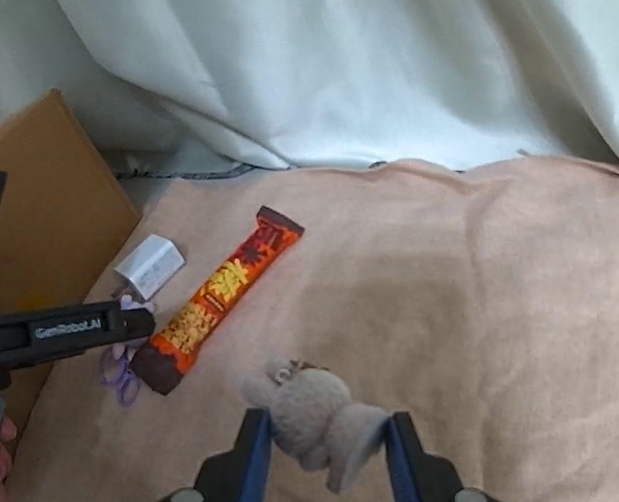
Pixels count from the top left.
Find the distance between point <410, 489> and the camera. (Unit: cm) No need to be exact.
Maybe 8 cm.

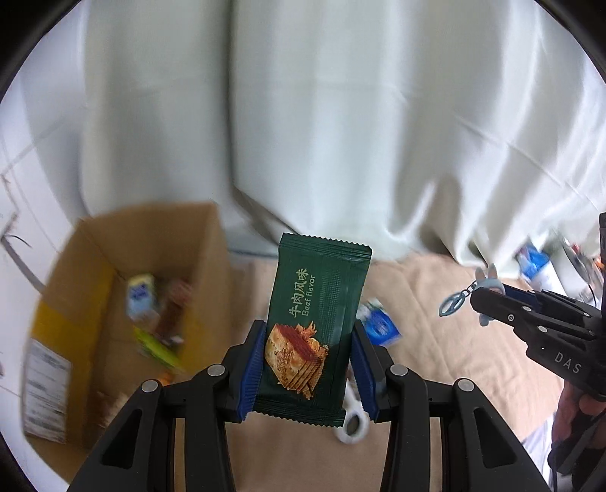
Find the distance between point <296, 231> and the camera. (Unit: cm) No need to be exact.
Maybe 34 cm.

